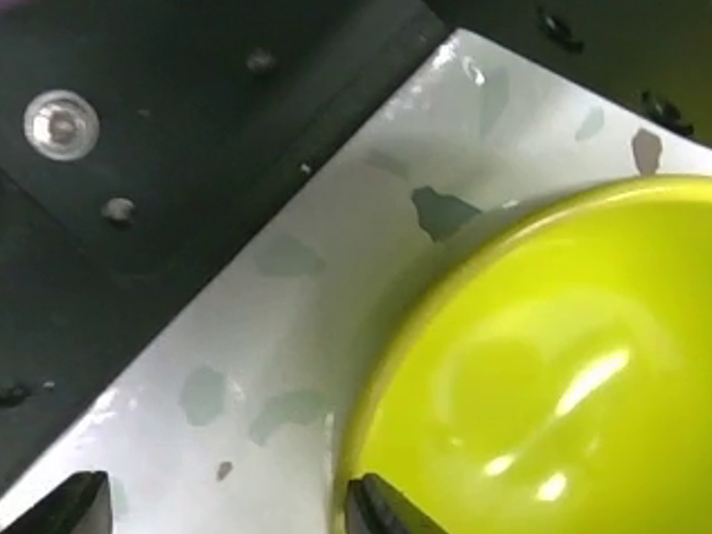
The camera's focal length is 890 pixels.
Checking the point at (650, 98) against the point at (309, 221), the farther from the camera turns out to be the point at (309, 221).
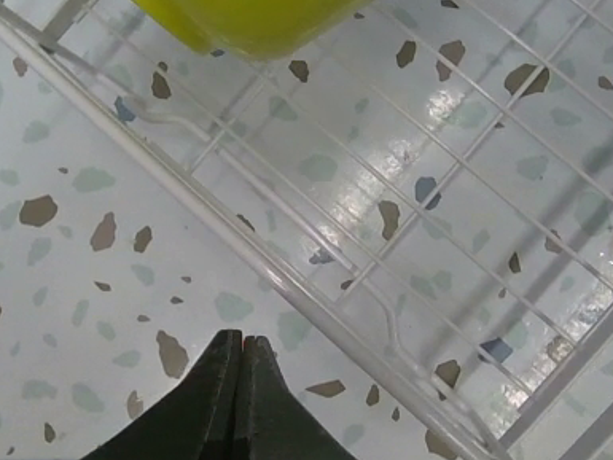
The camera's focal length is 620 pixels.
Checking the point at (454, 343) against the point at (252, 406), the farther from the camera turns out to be the point at (454, 343).
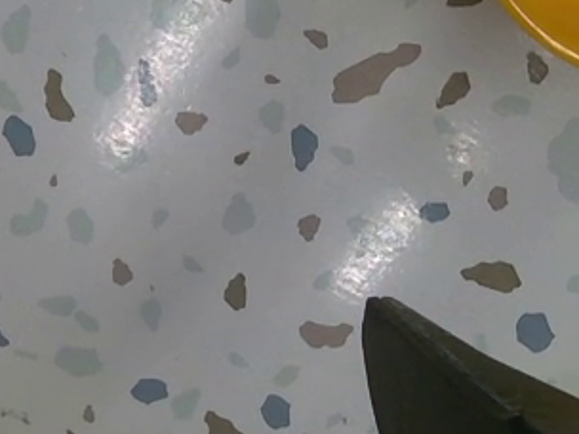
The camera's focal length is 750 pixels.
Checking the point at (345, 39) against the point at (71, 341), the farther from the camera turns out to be the point at (71, 341).
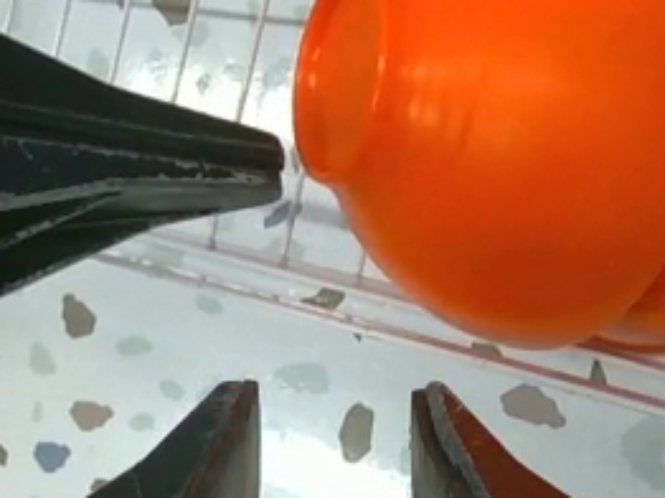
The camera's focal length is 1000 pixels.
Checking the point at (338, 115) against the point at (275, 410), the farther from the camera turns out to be the point at (275, 410).
